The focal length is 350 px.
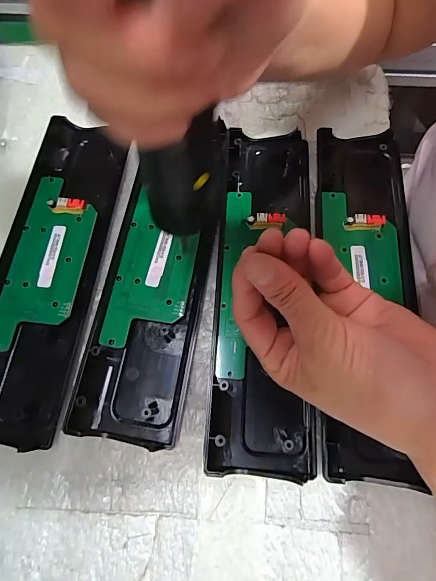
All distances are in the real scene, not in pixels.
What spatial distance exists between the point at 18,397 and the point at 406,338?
0.788 feet

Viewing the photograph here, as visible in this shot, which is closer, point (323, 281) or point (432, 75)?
point (323, 281)

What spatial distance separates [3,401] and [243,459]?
0.162 metres

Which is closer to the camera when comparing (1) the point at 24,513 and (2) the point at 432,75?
(1) the point at 24,513

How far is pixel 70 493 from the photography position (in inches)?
9.38

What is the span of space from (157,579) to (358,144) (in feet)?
1.088

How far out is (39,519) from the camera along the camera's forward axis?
0.769 feet

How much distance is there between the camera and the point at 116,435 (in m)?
0.236

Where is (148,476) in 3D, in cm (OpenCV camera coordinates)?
(-4.4, 11.4, 23.8)

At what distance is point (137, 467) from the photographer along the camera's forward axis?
0.238m

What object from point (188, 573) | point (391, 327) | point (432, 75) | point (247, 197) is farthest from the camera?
point (432, 75)

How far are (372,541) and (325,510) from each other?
2.9 cm

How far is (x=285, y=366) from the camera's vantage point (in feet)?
0.624

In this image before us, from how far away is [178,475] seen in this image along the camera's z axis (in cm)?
23.8

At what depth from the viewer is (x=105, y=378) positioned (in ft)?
0.811

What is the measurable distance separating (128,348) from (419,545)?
21.0 centimetres

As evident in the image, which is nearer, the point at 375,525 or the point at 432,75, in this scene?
the point at 375,525

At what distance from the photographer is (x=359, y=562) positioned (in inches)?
8.74

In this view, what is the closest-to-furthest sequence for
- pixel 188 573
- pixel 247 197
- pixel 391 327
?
pixel 391 327 → pixel 188 573 → pixel 247 197

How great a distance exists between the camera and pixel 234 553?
0.739ft

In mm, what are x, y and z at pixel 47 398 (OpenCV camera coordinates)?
(-115, 70, 248)

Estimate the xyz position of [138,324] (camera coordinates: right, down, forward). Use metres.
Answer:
(-0.056, 0.022, 0.255)

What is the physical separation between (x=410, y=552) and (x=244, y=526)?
96 millimetres
